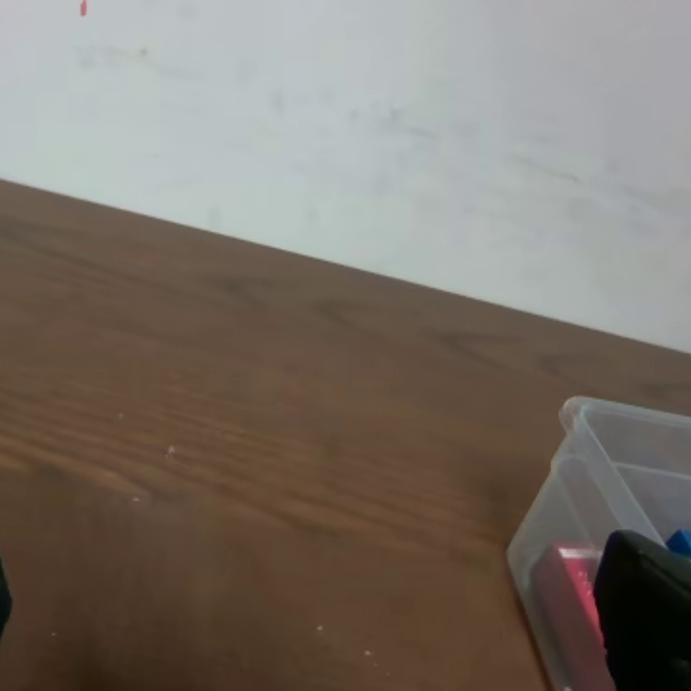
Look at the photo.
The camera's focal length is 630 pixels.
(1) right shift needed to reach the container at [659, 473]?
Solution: yes
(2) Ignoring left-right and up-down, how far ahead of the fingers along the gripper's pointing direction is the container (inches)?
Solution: 7.6 in along the approach axis.
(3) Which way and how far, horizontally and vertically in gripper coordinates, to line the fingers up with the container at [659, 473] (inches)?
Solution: You'd move 7.7 in right and 5.1 in down.
